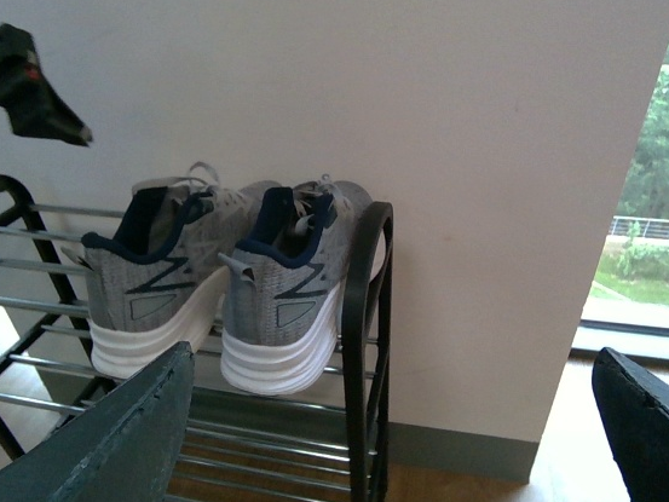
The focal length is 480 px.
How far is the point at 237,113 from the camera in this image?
566mm

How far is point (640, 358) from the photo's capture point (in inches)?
42.31

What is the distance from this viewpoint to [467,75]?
0.491 m

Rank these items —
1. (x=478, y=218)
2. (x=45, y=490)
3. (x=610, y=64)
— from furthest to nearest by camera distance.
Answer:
1. (x=478, y=218)
2. (x=610, y=64)
3. (x=45, y=490)

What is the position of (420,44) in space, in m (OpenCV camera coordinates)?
(0.088, -0.211, 0.485)

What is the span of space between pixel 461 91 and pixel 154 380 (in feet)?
1.597

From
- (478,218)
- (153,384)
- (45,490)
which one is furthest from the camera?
(478,218)

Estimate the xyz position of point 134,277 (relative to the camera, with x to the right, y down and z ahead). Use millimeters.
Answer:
(-142, 19, 349)

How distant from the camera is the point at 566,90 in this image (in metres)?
0.479

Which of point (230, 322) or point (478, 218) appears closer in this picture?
point (230, 322)

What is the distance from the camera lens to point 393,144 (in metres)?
0.545

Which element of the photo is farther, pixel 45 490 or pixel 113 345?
pixel 113 345

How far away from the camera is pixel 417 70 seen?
49.9 cm

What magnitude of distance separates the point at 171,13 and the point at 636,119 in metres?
0.505

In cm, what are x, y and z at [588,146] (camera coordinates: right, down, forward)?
(27.4, -11.2, 50.5)

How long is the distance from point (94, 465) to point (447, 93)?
503 millimetres

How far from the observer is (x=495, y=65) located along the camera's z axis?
0.481m

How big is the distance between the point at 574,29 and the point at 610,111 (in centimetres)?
9.4

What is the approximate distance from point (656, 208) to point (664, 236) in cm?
7.4

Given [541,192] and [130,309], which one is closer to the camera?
[130,309]

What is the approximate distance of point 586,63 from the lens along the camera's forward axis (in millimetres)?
463

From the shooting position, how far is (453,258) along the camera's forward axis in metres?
0.599

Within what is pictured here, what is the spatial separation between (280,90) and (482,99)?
22.1cm
